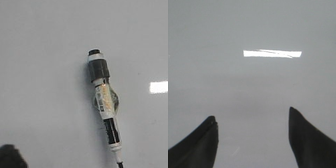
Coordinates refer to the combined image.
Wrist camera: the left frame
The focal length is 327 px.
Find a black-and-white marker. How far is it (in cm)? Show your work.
Location: (106, 110)
Edge pixels: (90, 51), (120, 150)
Apparent size = √((120 − 90)² + (150 − 51)²) = 103 px
Real size ≈ 11.8 cm
Depth = focal length × real size ÷ apparent size = 327 × 11.8 ÷ 103 = 37.5 cm
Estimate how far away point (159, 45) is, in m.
0.397
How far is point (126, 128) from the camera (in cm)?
39.5
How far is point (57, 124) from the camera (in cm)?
40.0
